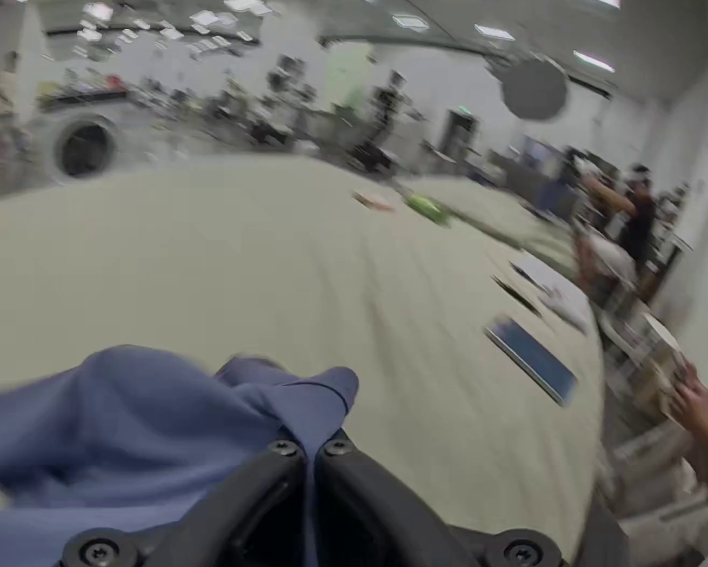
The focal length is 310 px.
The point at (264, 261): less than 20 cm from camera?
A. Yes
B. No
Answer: B
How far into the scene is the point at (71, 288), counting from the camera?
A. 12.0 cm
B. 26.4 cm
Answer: B
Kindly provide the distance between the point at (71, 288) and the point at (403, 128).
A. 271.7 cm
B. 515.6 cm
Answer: B
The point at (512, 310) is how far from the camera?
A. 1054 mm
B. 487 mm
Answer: B
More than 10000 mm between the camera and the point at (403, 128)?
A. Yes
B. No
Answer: B
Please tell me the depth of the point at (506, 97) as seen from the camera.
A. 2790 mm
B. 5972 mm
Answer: A
